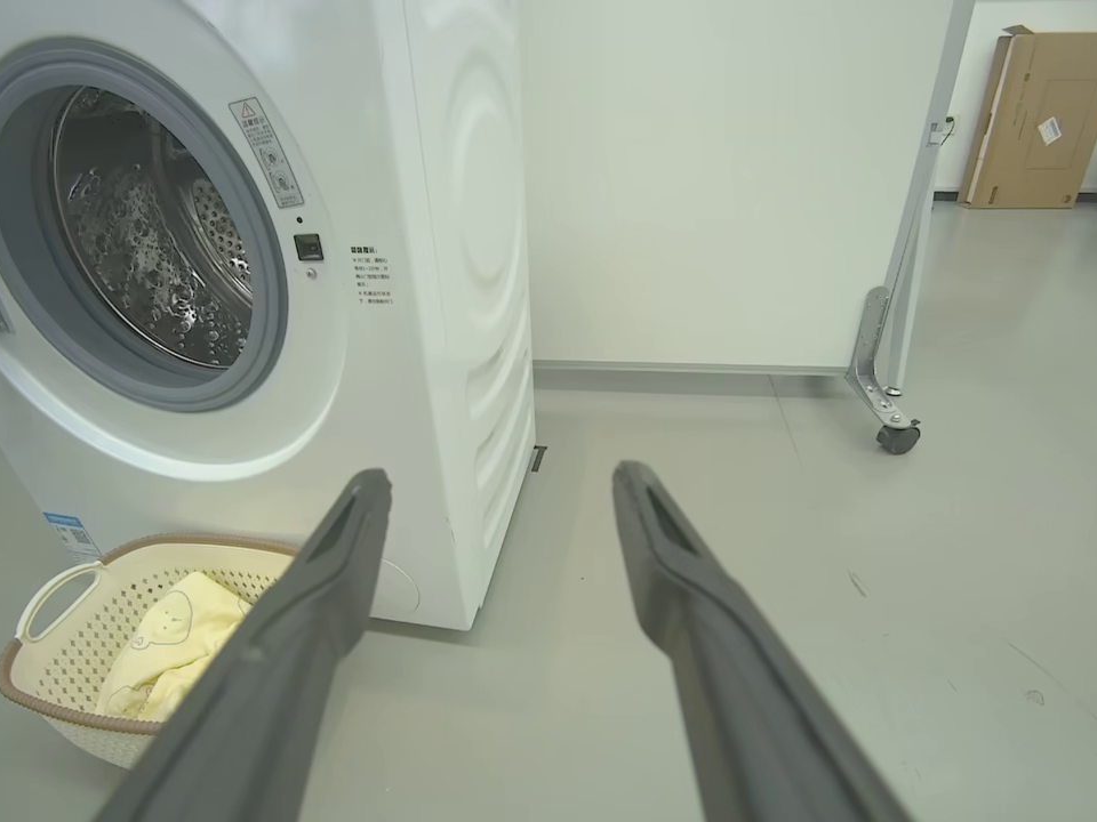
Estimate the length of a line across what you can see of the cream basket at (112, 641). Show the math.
Actual size ≈ 22.9 cm
Edges: (49, 723), (197, 534)
Size in the image = √((197 − 49)² + (723 − 534)²) = 240 px
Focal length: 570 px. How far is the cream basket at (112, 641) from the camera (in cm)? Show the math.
Distance from the camera = focal length × actual size ÷ size in the image = 570 × 22.9 ÷ 240 = 54.4 cm
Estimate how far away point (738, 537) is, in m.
0.793
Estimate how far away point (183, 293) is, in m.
0.671
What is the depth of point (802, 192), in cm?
93.1
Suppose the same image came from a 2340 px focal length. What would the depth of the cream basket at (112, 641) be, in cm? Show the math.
Distance from the camera = focal length × actual size ÷ size in the image = 2340 × 22.9 ÷ 240 = 223.3 cm
